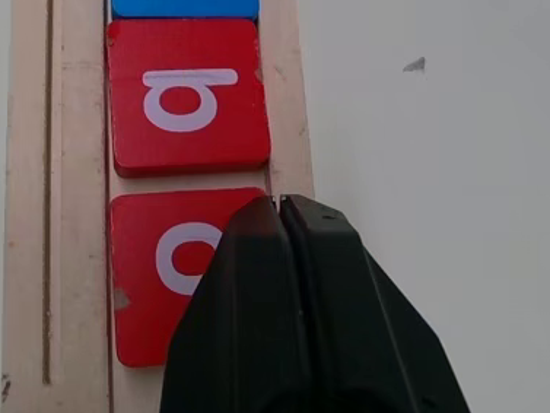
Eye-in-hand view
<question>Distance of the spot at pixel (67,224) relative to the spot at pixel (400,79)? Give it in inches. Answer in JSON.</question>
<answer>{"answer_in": 3.3}</answer>
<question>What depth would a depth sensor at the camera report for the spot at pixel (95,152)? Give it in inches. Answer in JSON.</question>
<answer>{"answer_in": 4.0}</answer>
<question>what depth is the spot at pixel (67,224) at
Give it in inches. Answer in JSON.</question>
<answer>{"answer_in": 3.9}</answer>
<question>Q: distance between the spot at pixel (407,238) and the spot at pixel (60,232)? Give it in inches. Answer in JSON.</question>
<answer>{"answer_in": 2.9}</answer>
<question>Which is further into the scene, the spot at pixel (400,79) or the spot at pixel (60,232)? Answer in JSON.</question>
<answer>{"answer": "spot at pixel (400,79)"}</answer>
